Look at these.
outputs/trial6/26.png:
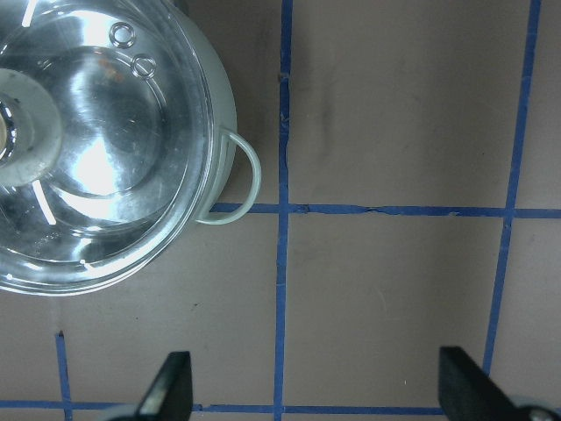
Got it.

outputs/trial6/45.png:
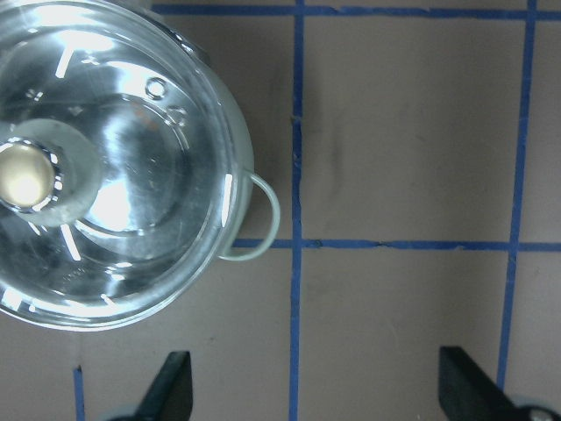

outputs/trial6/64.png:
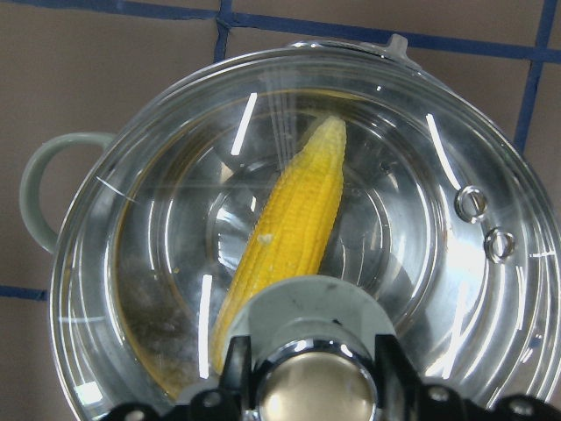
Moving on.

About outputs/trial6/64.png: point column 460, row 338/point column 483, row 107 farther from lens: point column 483, row 107
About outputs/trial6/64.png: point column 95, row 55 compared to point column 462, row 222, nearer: point column 462, row 222
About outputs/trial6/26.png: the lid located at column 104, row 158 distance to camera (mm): 371
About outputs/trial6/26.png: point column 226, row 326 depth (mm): 449
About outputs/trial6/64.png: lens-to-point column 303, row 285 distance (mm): 157
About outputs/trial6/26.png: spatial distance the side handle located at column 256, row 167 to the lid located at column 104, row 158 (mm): 165
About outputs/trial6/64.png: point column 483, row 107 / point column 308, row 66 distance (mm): 192
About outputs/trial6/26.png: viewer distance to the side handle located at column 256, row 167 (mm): 292
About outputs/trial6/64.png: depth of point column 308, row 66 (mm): 188
